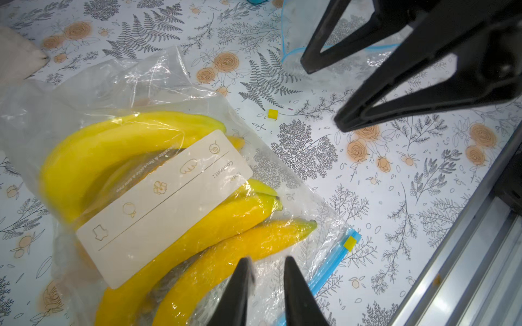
The left/right gap between the gripper fingers and the yellow banana seen at (236, 215) measures 2.4 centimeters to the left.
In the gripper's forward direction, the gap from the tips to the yellow banana seen at (236, 215) measures 6.4 centimeters.
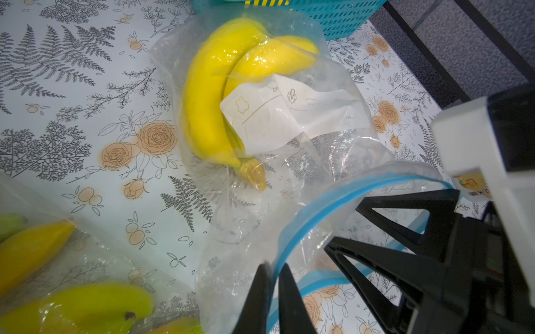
The left/right gap between the gripper fingers and the banana seen at (97, 307) measures 11.7 centimeters to the left.
In the gripper's forward direction, the gap from the tips to the banana seen at (97, 307) measures 1.1 centimeters.
